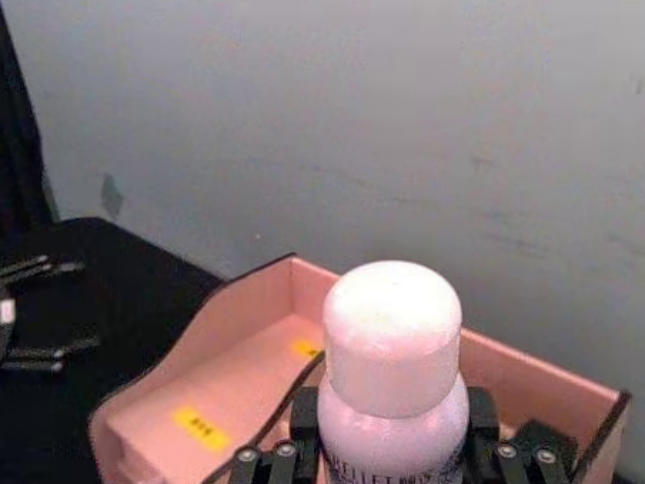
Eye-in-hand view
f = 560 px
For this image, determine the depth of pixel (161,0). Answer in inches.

24.6 inches

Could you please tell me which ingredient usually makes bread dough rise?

Yeast

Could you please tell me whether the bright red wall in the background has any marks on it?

The wall is grey, not red; it has faint marks.

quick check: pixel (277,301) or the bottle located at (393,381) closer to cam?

The bottle located at (393,381)

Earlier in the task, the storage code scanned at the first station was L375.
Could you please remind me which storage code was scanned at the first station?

L375

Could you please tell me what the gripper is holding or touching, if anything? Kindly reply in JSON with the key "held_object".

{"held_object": "white bottle with a rounded white cap"}

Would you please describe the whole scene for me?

A white bottle with a rounded cap is held between dark gripper fingers in front of an open pink box with yellow labels inside. To the left is a black surface with some dark and metallic-looking items on it, and a plain grey wall fills the background.

